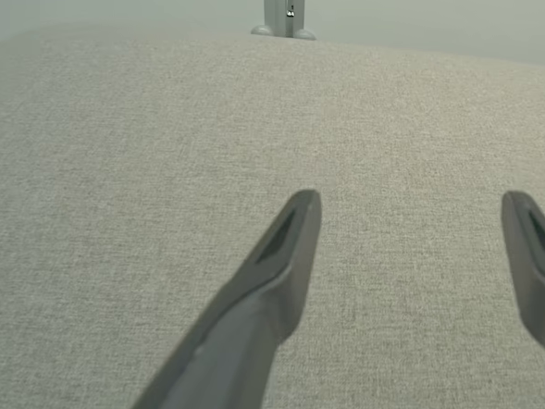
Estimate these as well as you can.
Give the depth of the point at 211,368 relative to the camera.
2.7 in
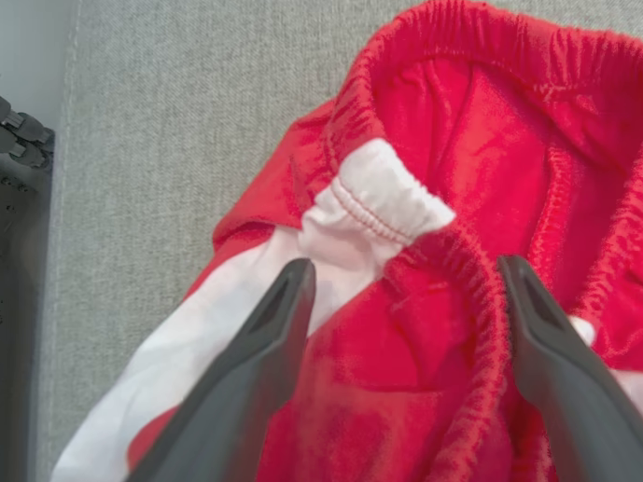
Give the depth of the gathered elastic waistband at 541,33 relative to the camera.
4.0 in
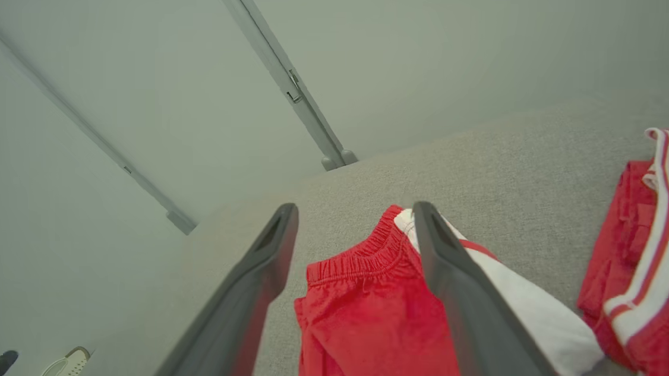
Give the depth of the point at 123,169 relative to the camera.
44.7 in
